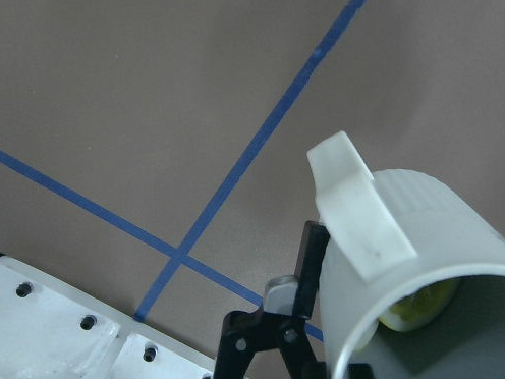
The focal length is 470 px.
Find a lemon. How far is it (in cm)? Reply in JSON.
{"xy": [418, 308], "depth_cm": 22.7}
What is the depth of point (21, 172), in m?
0.38
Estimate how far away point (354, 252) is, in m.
0.15
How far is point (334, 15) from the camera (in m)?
0.34
